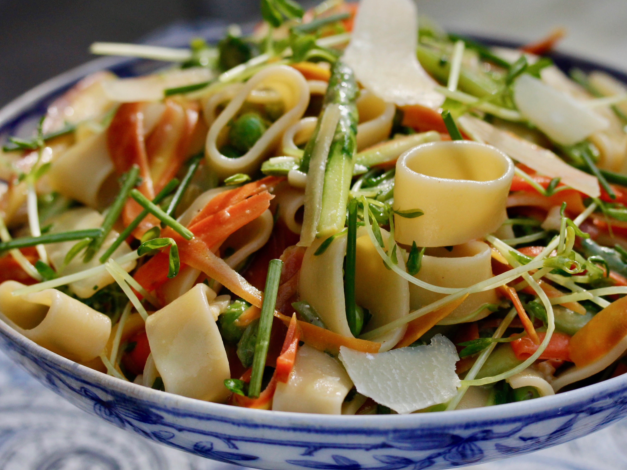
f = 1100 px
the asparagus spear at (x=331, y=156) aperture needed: 15 millimetres
